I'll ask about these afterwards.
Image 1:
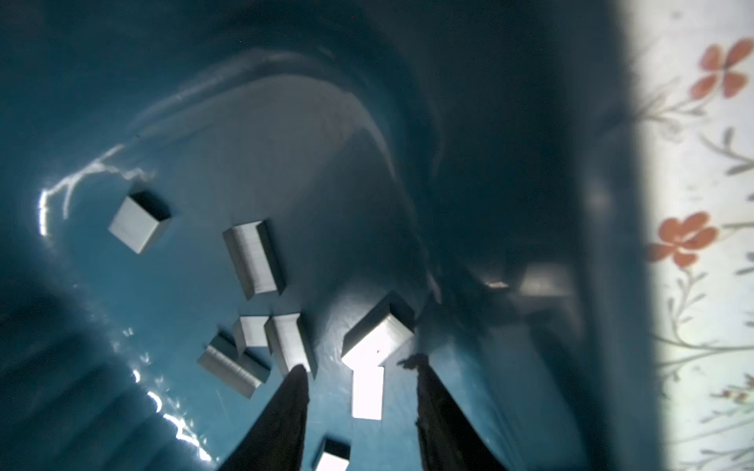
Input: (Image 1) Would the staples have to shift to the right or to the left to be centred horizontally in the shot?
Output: right
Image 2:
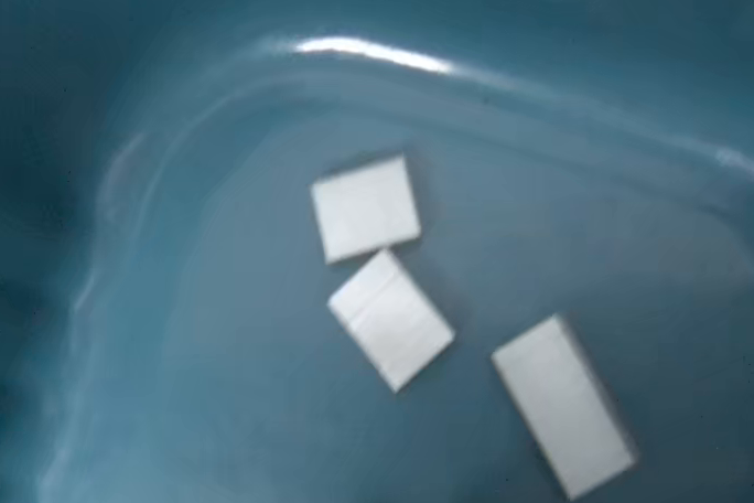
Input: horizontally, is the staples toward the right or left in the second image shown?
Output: right
